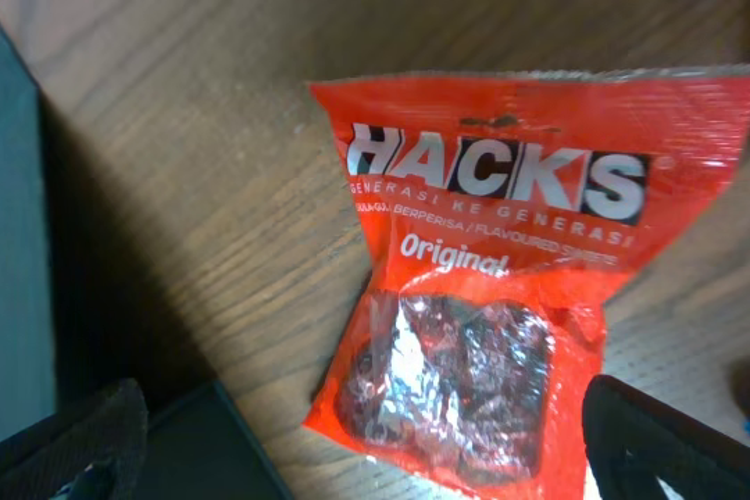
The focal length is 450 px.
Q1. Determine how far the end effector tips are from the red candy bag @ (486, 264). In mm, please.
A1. 63

